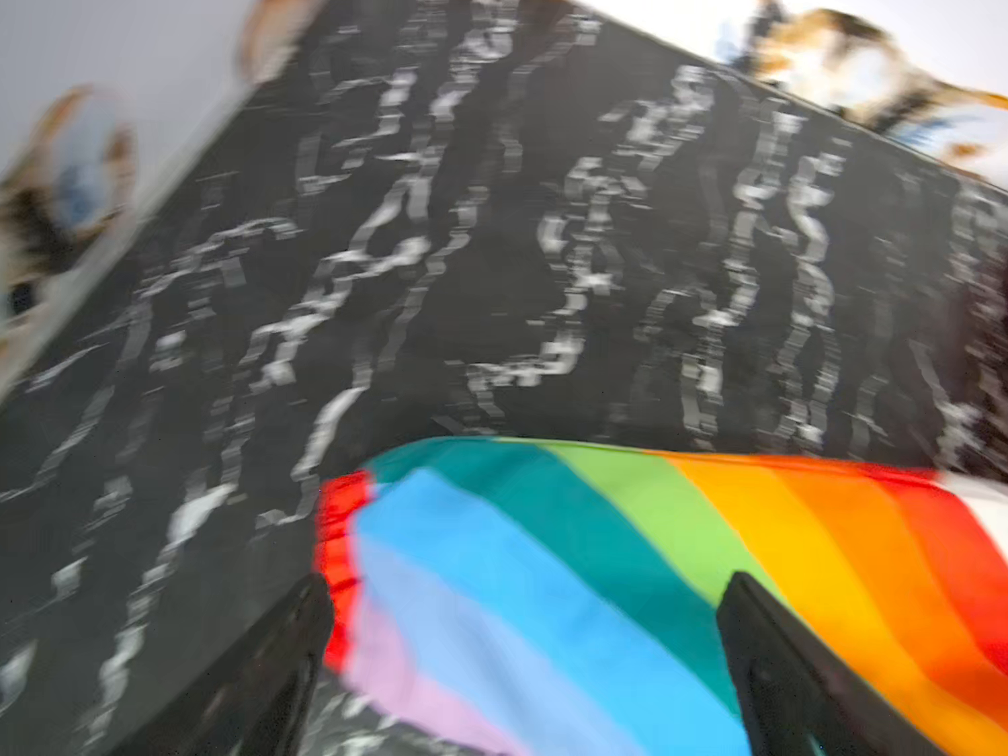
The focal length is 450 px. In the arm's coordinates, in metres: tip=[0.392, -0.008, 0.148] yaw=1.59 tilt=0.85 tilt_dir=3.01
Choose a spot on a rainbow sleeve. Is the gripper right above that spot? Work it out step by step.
Rainbow sleeve: at (563, 579)
Spot straight below the gripper: (493, 564)
Offset right in the image ≈ 0.032 m
Offset up in the image ≈ -0.006 m
Image right, in the arm's axes = (cos(yaw), sin(yaw)) = (cos(1.59), sin(1.59)) = (-0.019, 1.000)
Image up, in the arm's axes = (-sin(yaw), cos(yaw)) = (-1.000, -0.019)
Move = offset right · image right + offset up · image up = 0.032 · (-0.019, 1.000) + (-0.006) · (-1.000, -0.019) = (0.005, 0.032) m
Target = tip + move = (0.392, -0.008) + (0.005, 0.032) = (0.397, 0.024) m
Length of the move = √(0.005² + 0.032²) = 0.032 m
Lined up (within 0.02 m)? 0.032 ≥ 0.02, so no
